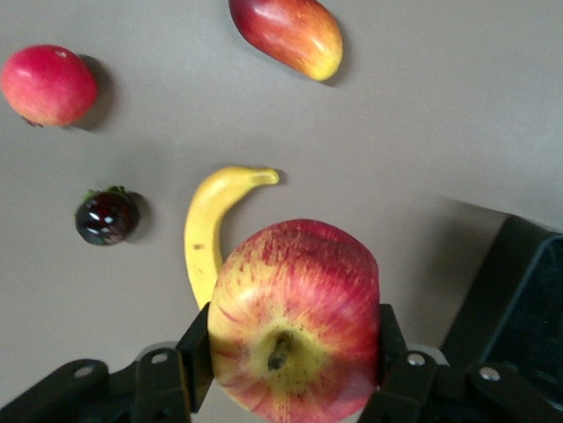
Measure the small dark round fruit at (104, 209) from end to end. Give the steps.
Physical span ≈ 5.8 cm
Edge pixels: (98, 191), (115, 243)
Apparent span = √((115 - 98)² + (243 - 191)²) = 55 px
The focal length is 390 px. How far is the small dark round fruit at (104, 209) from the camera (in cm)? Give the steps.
Depth = focal length × physical span / apparent span = 390 × 5.8 / 55 = 41.1 cm
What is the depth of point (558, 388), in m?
0.415
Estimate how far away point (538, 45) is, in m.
0.360
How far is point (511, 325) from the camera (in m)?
0.410
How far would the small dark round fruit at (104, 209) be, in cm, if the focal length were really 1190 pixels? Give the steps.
Depth = focal length × physical span / apparent span = 1190 × 5.8 / 55 = 125.5 cm
